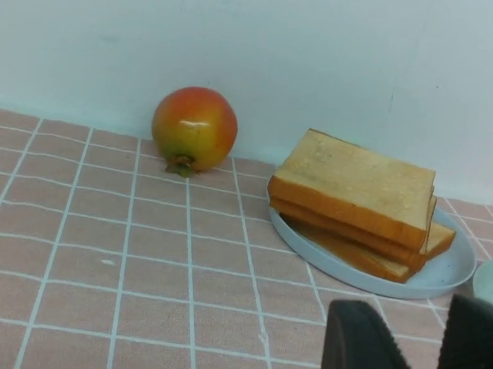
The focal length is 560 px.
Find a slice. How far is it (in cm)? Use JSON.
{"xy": [361, 187], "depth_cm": 44.0}
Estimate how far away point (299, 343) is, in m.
0.368
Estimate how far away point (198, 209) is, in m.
0.479
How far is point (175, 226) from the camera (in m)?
0.449
